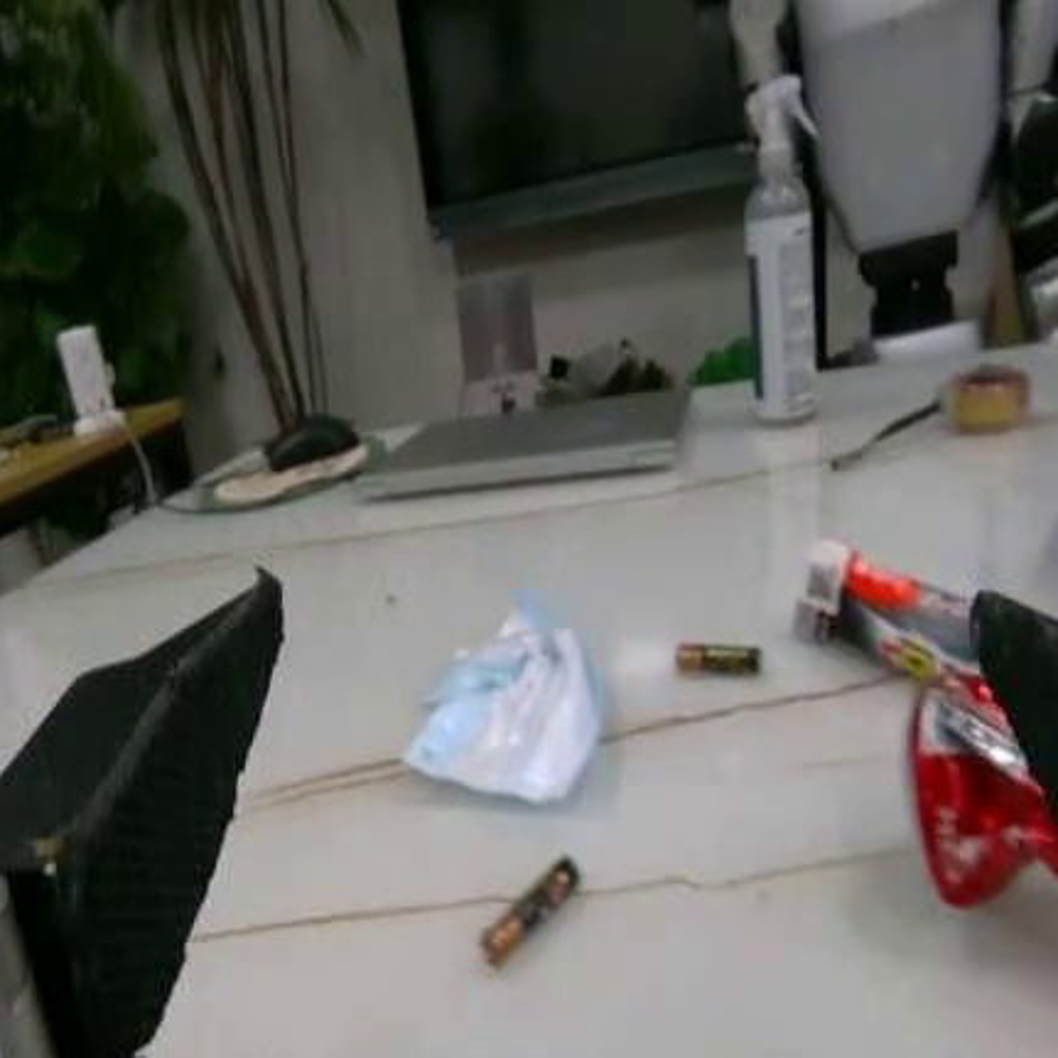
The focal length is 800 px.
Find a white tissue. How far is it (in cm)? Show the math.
Location: (514, 713)
Edges: (480, 791), (562, 627)
Size in the image = sqrt((562 - 480)**2 + (791 - 627)**2) = 183 px
True size ~ 9.0 cm
Distance = focal length * true size / size in the image = 800 * 9.0 / 183 = 39.3 cm
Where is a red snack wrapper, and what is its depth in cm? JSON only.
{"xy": [965, 799], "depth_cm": 23.6}
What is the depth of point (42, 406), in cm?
239.4
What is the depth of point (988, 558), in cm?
44.4
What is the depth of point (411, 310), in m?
2.614
